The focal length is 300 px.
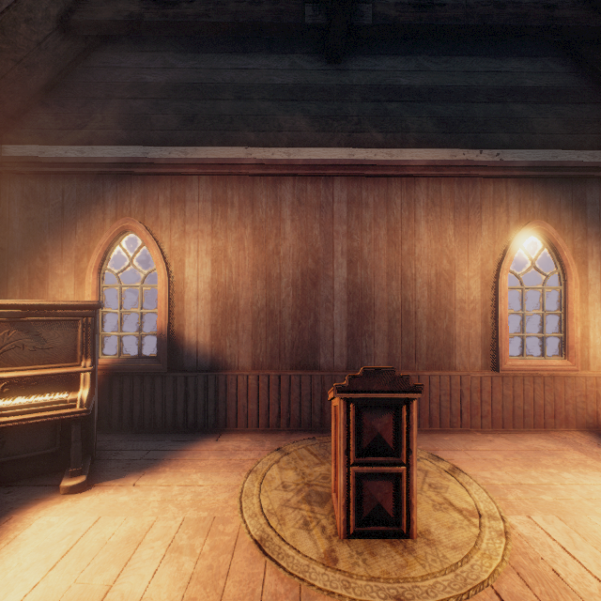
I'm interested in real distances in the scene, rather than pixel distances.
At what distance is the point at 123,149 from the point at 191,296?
2338 mm

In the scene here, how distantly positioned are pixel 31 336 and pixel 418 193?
16.9ft

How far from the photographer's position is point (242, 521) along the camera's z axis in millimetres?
2508

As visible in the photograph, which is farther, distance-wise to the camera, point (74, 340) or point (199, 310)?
point (199, 310)

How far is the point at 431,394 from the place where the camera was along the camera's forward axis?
439cm

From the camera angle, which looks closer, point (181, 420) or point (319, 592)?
point (319, 592)

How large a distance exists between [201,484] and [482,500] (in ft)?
8.89

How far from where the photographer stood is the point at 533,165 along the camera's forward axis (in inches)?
174

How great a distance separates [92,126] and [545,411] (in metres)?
7.94

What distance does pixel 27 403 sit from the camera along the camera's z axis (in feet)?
9.29

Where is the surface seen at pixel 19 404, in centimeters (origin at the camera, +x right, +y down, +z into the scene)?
(-262, 97, 280)

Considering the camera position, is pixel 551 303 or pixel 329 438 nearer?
pixel 329 438

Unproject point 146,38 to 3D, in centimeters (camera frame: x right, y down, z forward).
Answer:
(-232, -395, 454)

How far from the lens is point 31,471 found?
10.4 ft

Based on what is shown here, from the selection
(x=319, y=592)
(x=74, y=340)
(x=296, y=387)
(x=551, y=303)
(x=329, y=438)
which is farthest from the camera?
(x=551, y=303)

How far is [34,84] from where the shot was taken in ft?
14.1

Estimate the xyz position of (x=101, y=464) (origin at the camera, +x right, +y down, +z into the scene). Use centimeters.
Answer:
(-227, 187, 343)

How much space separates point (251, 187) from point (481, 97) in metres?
3.76

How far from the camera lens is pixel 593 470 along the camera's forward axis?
11.0 ft

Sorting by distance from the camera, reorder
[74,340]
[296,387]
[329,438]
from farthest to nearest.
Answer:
[296,387]
[329,438]
[74,340]

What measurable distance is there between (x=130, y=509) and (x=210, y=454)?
1.09 meters

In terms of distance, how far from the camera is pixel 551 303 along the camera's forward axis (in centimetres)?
1825

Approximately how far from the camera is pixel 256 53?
4.55 meters
